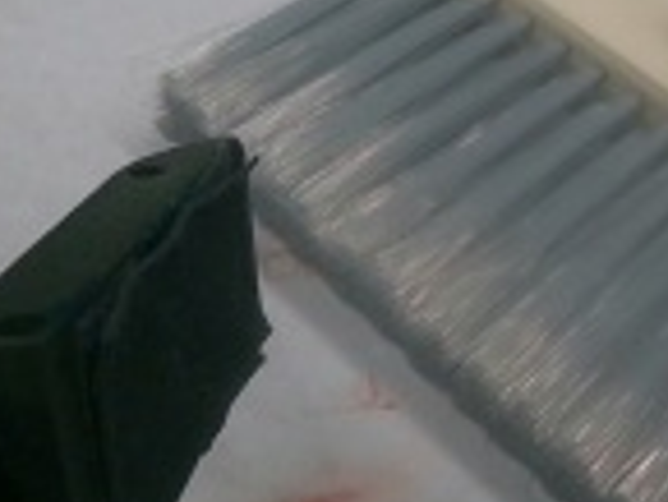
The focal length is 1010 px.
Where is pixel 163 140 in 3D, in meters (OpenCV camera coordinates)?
(-0.030, -0.021, 0.194)

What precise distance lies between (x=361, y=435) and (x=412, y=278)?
25 mm

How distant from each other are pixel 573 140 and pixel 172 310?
112 millimetres

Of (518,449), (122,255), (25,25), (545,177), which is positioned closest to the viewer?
(122,255)

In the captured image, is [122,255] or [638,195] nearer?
[122,255]

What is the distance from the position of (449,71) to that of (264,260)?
49 mm

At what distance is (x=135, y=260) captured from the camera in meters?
0.080

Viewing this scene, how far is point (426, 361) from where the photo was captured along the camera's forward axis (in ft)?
0.529

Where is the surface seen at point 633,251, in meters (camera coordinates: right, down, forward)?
(0.051, 0.000, 0.167)

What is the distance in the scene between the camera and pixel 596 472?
0.476ft

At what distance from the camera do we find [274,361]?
16.7 cm

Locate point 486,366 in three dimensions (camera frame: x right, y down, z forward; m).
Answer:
(0.024, 0.018, 0.154)

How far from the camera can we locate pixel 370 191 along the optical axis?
171mm

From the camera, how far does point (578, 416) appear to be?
150mm

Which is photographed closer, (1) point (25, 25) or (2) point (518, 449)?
(2) point (518, 449)

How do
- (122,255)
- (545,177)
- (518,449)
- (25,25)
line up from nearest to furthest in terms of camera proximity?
(122,255) < (518,449) < (545,177) < (25,25)

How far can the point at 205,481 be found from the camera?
15.5 centimetres

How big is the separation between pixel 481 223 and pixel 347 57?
4.4 centimetres

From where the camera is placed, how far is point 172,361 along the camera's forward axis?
8.5 centimetres

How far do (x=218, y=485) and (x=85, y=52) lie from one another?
9.5 cm

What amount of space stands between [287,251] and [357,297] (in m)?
0.018

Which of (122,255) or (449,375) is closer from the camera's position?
(122,255)

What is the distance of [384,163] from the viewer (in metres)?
0.173
